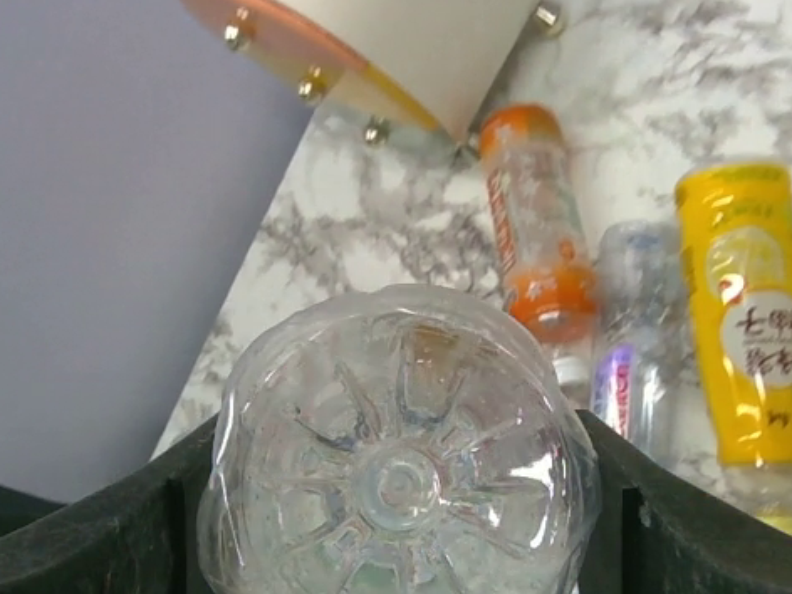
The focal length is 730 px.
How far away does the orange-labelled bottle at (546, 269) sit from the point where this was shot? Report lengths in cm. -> The distance between the lens and the orange-labelled bottle at (546, 269) is 48.2 cm.
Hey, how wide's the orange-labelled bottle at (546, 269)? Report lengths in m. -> To grasp the orange-labelled bottle at (546, 269), the gripper must open about 0.057 m.
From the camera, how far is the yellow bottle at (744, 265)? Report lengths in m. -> Relative to the camera, the yellow bottle at (744, 265) sits at a depth of 0.399 m.
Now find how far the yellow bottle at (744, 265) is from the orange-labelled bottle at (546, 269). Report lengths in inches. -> The actual distance between the orange-labelled bottle at (546, 269) and the yellow bottle at (744, 265) is close to 5.0 in.
